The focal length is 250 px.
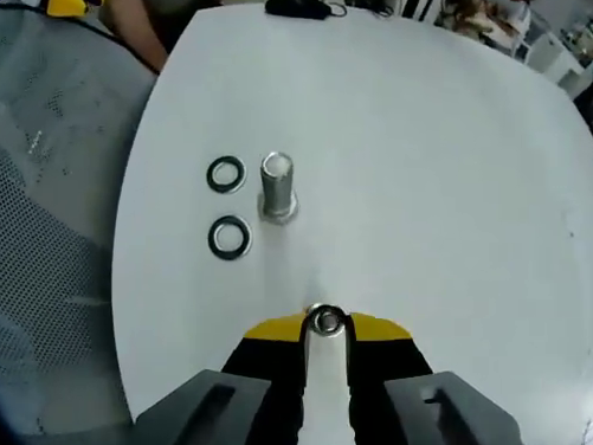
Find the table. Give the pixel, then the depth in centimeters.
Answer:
[453, 157], 23.5 centimeters

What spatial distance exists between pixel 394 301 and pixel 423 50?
0.403 metres

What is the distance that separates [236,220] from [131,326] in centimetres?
13.3

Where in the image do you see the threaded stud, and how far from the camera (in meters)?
(277, 186), 0.149 meters

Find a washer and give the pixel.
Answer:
[327,321]

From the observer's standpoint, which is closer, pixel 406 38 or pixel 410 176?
pixel 410 176

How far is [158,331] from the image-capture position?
0.167 m

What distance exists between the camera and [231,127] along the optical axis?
23.1 centimetres

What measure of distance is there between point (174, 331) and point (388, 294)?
17.4 centimetres

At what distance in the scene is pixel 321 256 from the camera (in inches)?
7.66

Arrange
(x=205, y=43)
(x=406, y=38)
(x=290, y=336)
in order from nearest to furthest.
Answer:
(x=290, y=336) → (x=205, y=43) → (x=406, y=38)

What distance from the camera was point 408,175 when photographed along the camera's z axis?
22.3 centimetres

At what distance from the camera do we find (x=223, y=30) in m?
0.296

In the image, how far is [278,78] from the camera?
258mm

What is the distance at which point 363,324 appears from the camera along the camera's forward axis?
0.315 feet

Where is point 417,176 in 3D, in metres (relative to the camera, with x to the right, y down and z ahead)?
(0.118, -0.044, 0.224)

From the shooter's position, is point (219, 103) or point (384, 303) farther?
point (219, 103)

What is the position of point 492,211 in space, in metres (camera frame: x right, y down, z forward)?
(0.218, -0.009, 0.217)

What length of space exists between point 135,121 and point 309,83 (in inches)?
8.71

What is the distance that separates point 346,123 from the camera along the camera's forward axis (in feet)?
0.785
